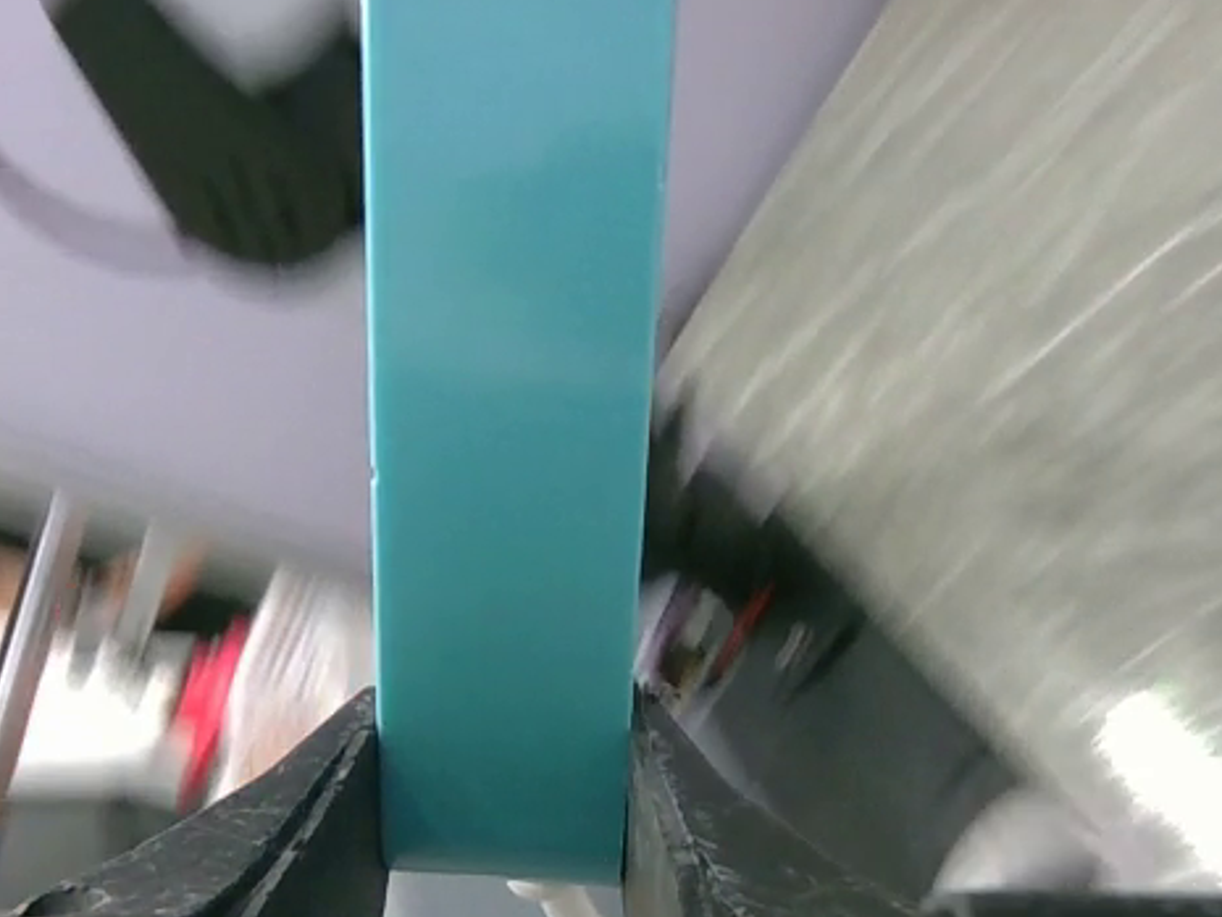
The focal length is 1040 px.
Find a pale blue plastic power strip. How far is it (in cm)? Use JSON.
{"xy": [513, 69], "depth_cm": 10.3}
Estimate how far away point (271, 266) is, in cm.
38.4
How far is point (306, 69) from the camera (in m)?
0.321
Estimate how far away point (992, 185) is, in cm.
56.5
